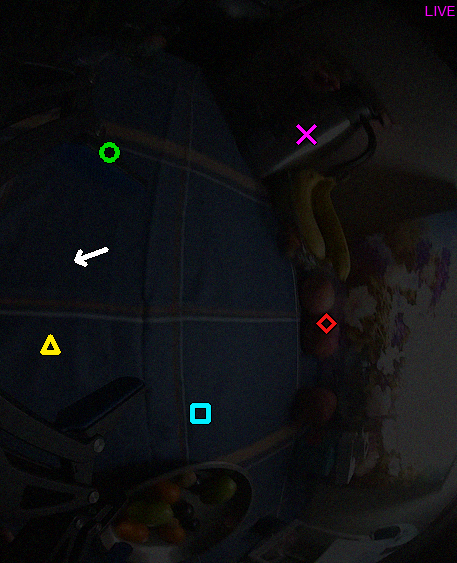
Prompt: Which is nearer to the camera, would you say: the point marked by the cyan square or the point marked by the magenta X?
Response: Pretty sure it's the point marked by the cyan square.

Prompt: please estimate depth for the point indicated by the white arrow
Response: That's 17.4 cm.

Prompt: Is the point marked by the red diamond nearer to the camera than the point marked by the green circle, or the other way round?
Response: The point marked by the green circle is nearer.

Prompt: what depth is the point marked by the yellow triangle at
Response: Maybe 14.7 cm.

